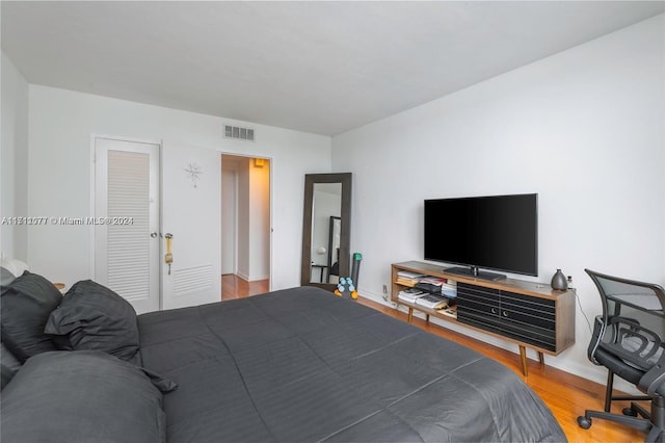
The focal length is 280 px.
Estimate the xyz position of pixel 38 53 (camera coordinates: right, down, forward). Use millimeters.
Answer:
(-2390, -1366, 2309)

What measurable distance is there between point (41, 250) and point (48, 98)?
1.56m

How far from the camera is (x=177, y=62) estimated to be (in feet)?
8.13

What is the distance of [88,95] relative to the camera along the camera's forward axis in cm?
310

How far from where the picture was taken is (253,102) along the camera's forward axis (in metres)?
3.38

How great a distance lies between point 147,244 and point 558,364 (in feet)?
14.3

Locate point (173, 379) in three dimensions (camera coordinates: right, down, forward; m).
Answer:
(-0.65, 0.64, 1.16)

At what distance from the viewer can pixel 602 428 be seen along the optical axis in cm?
171

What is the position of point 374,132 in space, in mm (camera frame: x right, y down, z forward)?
(612, -1293, 4125)

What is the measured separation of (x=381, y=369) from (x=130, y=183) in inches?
139

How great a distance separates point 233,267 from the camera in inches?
239

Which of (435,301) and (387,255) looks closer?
(435,301)

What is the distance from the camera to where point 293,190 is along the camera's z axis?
4613 millimetres

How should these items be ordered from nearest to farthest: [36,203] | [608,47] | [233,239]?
[608,47], [36,203], [233,239]

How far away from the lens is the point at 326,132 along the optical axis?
4734 mm

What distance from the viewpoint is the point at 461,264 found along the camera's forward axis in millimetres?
2861

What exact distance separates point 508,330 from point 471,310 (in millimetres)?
324

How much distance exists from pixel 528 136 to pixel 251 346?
278cm

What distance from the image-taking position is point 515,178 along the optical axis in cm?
261

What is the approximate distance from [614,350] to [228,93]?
12.5ft

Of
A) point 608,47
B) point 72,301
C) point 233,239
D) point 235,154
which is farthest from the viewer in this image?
point 233,239

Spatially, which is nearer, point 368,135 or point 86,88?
point 86,88

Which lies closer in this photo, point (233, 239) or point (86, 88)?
point (86, 88)
